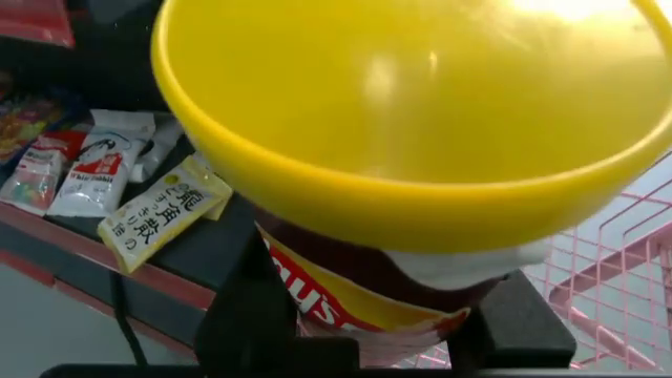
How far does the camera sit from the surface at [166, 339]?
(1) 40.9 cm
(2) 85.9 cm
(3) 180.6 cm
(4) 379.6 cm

2

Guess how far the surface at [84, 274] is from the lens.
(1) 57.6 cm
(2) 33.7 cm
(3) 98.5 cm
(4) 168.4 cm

3

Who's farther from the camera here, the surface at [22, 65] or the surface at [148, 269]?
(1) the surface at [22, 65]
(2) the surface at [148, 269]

1

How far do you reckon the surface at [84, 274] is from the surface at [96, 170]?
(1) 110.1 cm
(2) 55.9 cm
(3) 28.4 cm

2

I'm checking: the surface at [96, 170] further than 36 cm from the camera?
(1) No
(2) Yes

2

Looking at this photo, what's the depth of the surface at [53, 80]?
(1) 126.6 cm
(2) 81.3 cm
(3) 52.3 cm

2

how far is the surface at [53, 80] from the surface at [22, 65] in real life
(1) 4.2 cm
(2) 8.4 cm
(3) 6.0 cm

2

